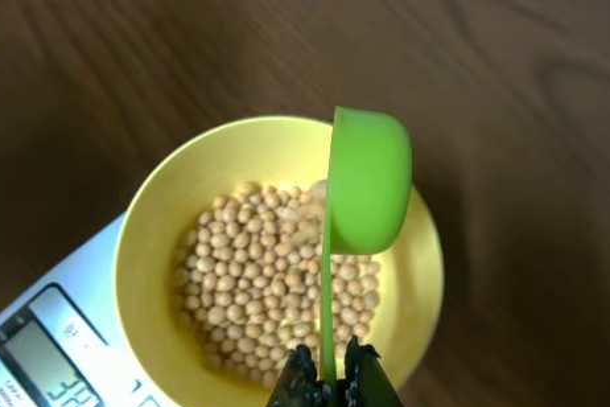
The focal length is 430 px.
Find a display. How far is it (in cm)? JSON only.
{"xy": [71, 398], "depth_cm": 19.6}
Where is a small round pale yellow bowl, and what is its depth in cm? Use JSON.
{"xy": [262, 149], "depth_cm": 18.2}
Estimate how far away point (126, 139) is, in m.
0.254
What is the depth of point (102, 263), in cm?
21.1
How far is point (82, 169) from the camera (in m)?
0.246
